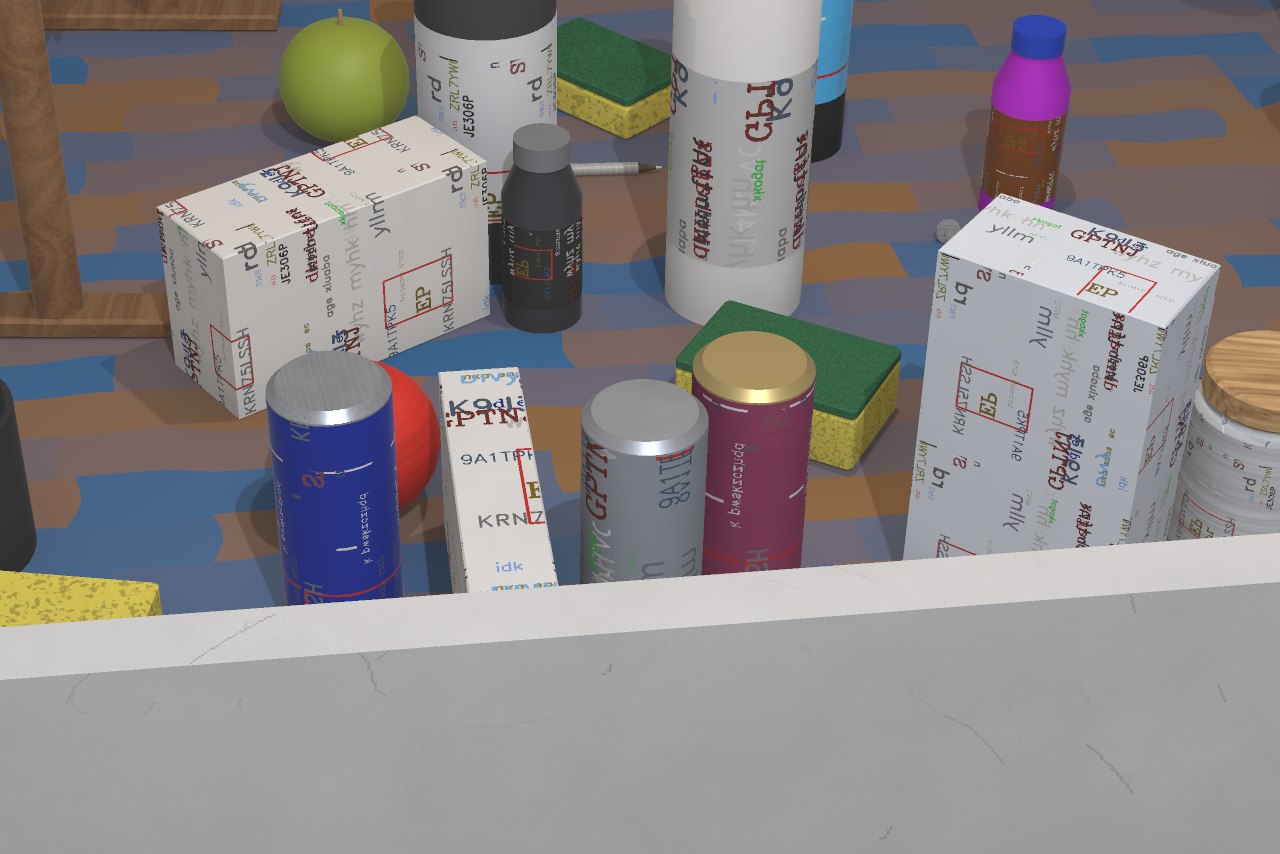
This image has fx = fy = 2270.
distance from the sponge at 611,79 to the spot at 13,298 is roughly 0.40 m
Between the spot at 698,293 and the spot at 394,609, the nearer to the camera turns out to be the spot at 394,609.
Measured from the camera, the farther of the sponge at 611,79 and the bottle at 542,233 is the sponge.
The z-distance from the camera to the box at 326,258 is 1.14 m.
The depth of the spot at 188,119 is 1.42 m.
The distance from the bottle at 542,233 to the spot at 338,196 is 0.11 m.
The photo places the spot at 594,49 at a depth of 1.44 m.
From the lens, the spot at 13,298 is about 1.22 m away.
